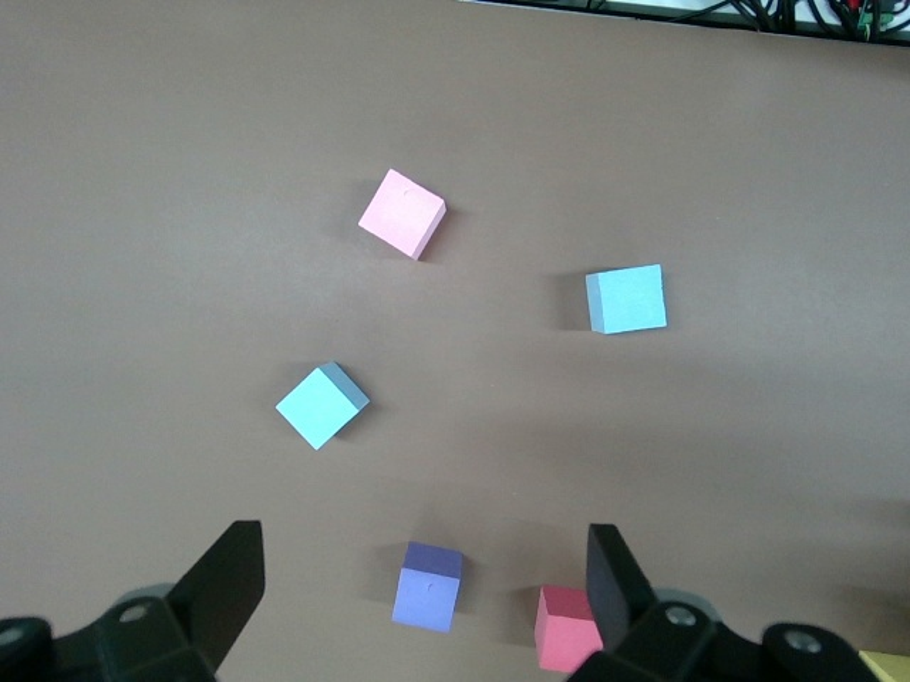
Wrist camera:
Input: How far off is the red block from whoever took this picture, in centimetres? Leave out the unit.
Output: 55.5
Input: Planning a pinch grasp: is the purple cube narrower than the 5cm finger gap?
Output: no
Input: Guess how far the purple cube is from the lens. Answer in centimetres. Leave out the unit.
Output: 55.8
